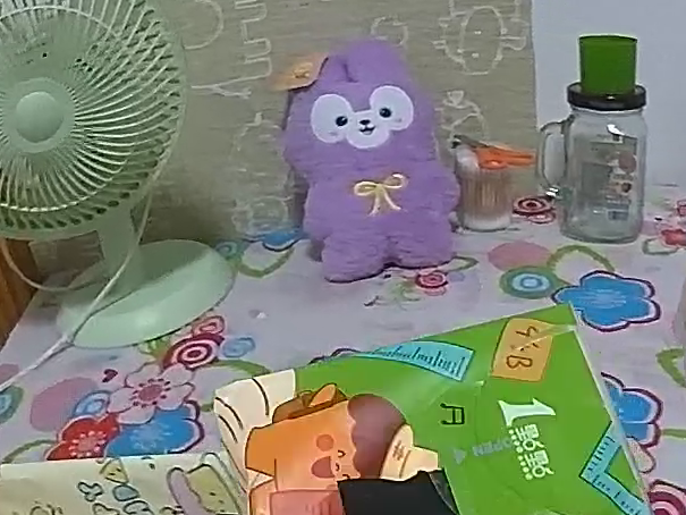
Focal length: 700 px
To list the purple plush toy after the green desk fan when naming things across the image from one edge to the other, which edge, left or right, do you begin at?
Left.
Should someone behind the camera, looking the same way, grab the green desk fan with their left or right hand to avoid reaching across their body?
Left.
